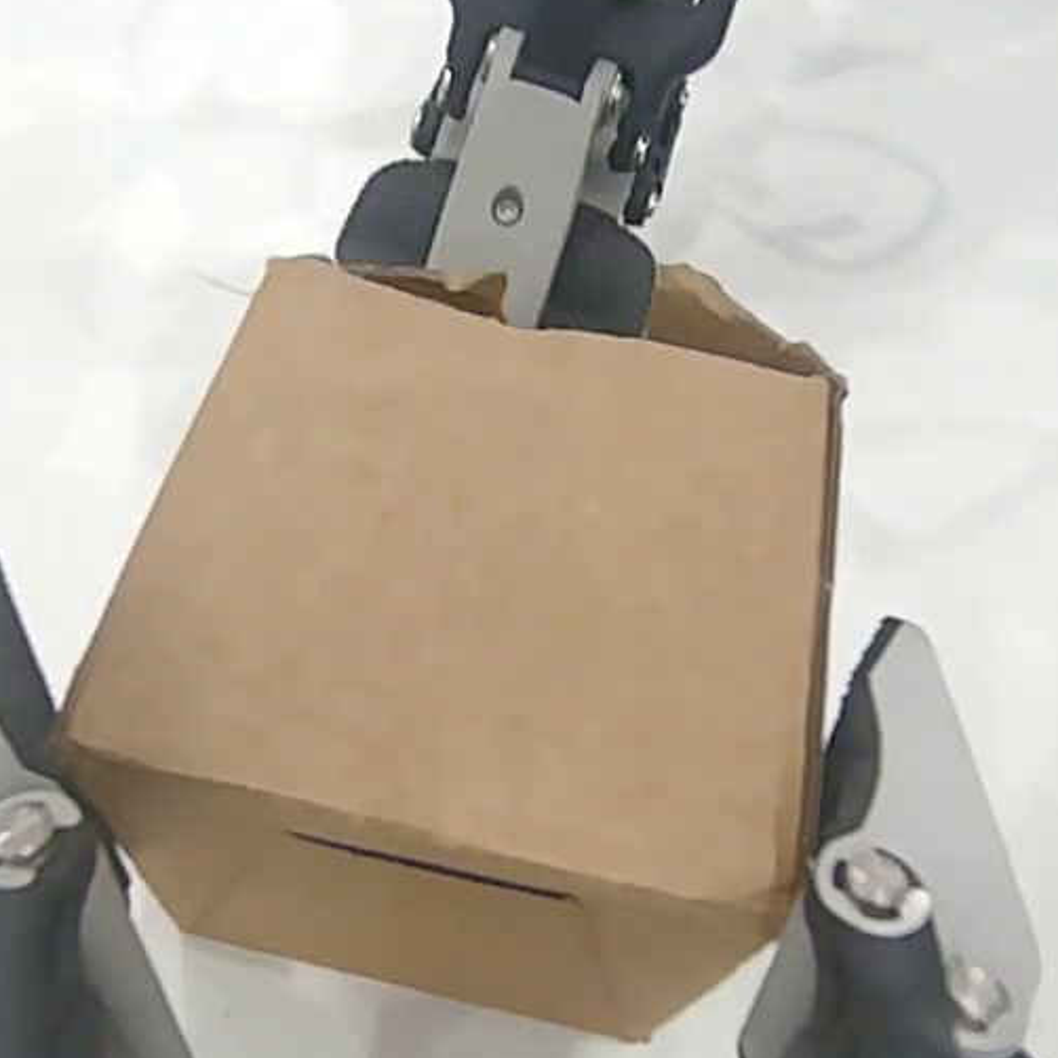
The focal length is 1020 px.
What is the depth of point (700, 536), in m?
0.117
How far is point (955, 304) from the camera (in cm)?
27.0
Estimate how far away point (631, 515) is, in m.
0.117
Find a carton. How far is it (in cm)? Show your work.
Position in the image: (475, 624)
Edges: (141, 530), (823, 698)
Span in the image = √((823 - 141)² + (698 - 530)²) = 702 px
Actual span ≈ 7.7 cm
Depth = focal length · actual span / span in the image = 1020 · 7.7 / 702 = 11.2 cm
